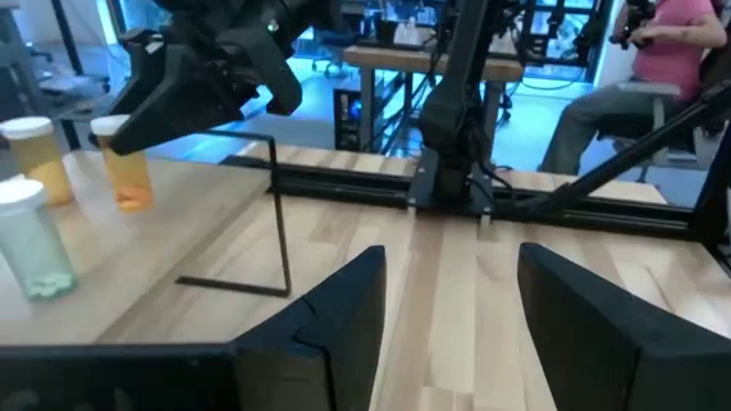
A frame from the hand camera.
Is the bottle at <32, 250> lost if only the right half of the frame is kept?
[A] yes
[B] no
A
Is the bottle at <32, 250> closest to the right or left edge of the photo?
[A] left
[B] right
A
